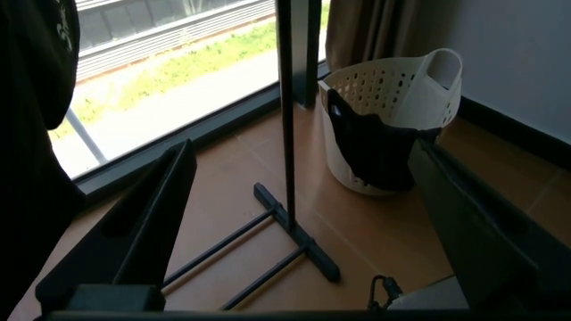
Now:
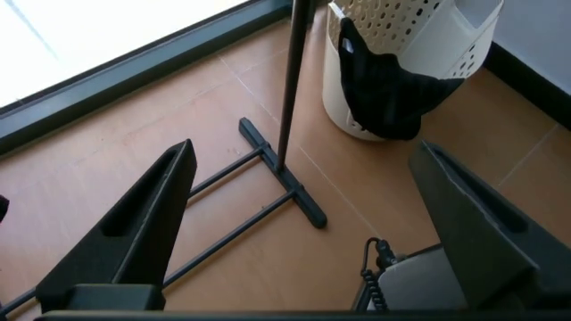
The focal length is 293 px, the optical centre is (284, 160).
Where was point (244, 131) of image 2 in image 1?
[258, 195]
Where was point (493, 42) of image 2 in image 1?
[477, 103]
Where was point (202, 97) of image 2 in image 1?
[222, 169]
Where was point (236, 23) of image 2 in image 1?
[250, 109]
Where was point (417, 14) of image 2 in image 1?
[399, 85]
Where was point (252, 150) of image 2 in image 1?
[266, 211]
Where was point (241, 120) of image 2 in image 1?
[255, 185]
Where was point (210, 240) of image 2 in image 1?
[226, 297]
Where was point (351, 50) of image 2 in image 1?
[339, 113]
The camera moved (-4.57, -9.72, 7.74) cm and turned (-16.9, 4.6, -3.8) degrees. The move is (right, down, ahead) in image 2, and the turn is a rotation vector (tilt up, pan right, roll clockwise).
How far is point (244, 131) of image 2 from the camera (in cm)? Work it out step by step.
Match in image 1: (258, 195)
Lens distortion: small
With the camera's turn undone = (258, 195) rotated by (16.9, -4.6, 3.8) degrees = (234, 105)
Parallax in y = 105 - 131 = -26 px
Pixels from centre = 105 - 160 = -55 px
Depth = (focal length × move down - pixels from centre × move ahead) / parallax = (293 × (-9.72) - (-55) × 7.74) / (-26) = (-2847.96 - (-425.7)) / (-26) = -2422.26 / (-26) = 93.2 cm
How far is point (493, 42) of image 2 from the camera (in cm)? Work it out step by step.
Match in image 1: (477, 103)
Lens distortion: small
With the camera's turn undone = (477, 103) rotated by (16.9, -4.6, 3.8) degrees = (468, 24)
Parallax in x = 468 - 493 = -25 px
Pixels from centre = 468 - 284 = 184 px
Depth = (focal length × move right - pixels from centre × move ahead) / parallax = (293 × (-4.57) - 184 × 7.74) / (-25) = (-1339.01 - 1424.16) / (-25) = -2763.17 / (-25) = 110.5 cm
